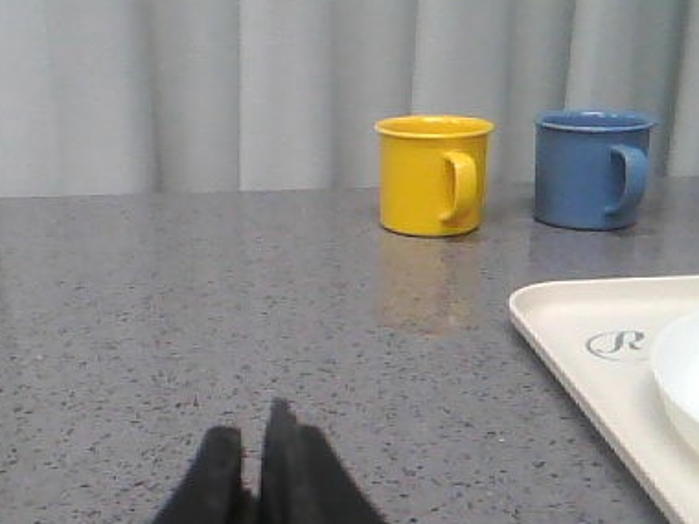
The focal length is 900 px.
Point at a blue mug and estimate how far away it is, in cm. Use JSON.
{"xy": [591, 151], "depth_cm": 56.1}
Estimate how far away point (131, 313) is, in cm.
46.4
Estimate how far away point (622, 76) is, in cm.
71.5
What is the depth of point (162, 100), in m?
0.711
